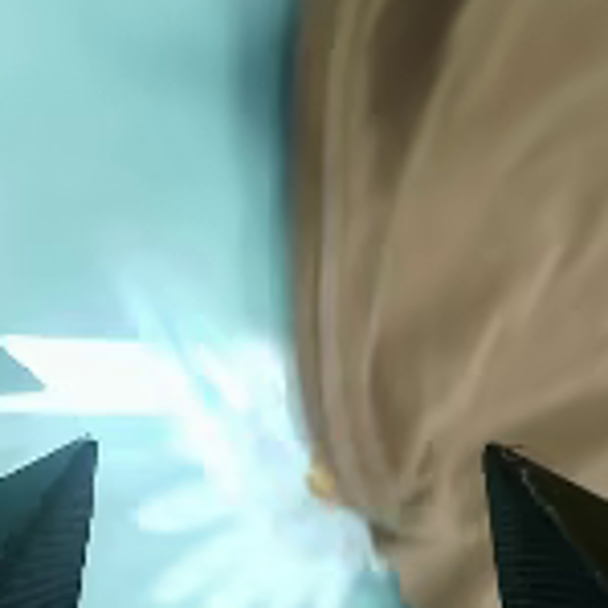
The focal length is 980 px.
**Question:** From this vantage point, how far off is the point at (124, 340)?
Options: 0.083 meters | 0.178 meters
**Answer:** 0.178 meters

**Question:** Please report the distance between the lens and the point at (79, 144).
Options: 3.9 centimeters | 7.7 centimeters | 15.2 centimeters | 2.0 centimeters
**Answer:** 15.2 centimeters

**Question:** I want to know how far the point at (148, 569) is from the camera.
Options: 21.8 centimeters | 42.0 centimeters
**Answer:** 21.8 centimeters

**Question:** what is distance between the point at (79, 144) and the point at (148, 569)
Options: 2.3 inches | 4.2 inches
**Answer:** 4.2 inches

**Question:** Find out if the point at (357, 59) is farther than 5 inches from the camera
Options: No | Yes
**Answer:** Yes

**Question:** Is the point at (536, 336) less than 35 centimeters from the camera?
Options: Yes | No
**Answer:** Yes

